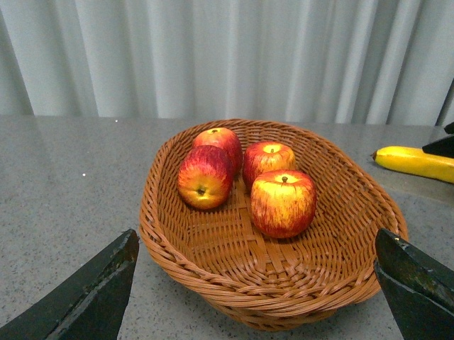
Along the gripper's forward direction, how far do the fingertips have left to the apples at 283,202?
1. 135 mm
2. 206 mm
1
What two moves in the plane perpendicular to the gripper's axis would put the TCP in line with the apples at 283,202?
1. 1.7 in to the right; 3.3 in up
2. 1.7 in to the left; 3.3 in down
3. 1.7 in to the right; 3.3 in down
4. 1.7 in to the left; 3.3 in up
3
